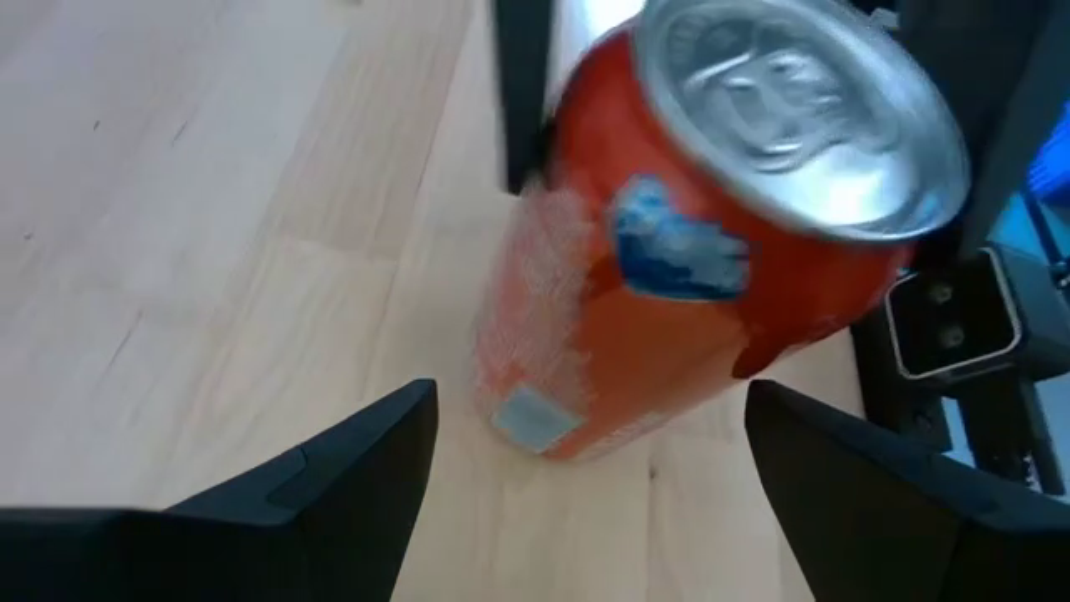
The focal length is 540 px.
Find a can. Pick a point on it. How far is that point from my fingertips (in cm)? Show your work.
Where the fingertips would meet: pixel (590, 401), depth ≈ 11.0 cm
Can: pixel (756, 169), depth ≈ 7.3 cm
Ahead = object depth - fingertip depth = 7.3 - 11.0 = -3.7 cm
Right of the fingertips ≈ 1.9 cm
Down from the fingertips ≈ -3.8 cm
Total distance = √(ahead² + right² + down²) = √((-3.7)² + 1.9² + (-3.8)²) = 5.6 cm
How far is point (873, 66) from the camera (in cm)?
8.7
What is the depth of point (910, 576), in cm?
6.5
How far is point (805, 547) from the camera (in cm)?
8.6
